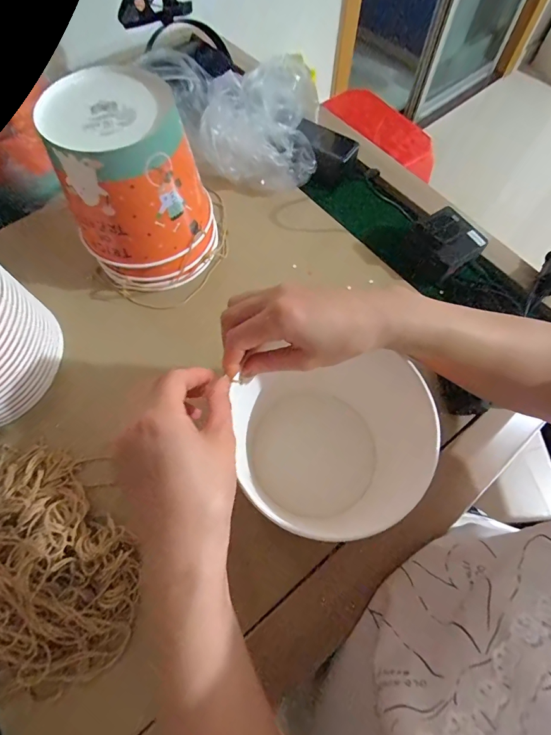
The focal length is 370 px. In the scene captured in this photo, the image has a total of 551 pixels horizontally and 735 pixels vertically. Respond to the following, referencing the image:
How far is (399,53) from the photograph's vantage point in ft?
5.792

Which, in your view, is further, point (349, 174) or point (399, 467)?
point (349, 174)

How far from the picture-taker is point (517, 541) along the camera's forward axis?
11.69 inches

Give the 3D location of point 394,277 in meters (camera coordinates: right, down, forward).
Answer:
(0.156, -0.117, 0.490)

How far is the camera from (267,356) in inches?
11.33

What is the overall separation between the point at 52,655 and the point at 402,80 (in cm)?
240.0

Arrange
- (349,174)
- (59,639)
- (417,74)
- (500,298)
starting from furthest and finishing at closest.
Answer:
(417,74) → (349,174) → (500,298) → (59,639)

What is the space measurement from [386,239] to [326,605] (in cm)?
45.5

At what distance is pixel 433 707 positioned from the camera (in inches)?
8.81

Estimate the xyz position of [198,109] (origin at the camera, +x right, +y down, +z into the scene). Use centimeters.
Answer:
(-11.7, -39.4, 57.3)

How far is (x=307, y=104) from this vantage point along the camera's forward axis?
56.3 cm

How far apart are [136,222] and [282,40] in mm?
1247

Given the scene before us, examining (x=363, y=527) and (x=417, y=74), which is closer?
(x=363, y=527)

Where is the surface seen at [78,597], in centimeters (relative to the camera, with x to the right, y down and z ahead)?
(-16.9, 19.6, 32.0)

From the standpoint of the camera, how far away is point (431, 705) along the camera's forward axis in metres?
0.227

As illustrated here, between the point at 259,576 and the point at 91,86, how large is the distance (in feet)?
1.674

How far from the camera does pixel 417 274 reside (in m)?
0.511

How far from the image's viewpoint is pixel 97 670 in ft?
1.070

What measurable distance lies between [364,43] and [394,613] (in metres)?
2.379

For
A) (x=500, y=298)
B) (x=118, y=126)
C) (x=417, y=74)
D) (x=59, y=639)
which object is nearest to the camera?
(x=59, y=639)

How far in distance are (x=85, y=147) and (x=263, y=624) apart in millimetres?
451

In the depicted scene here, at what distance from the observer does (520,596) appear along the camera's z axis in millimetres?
247

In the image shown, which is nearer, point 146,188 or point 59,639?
point 59,639
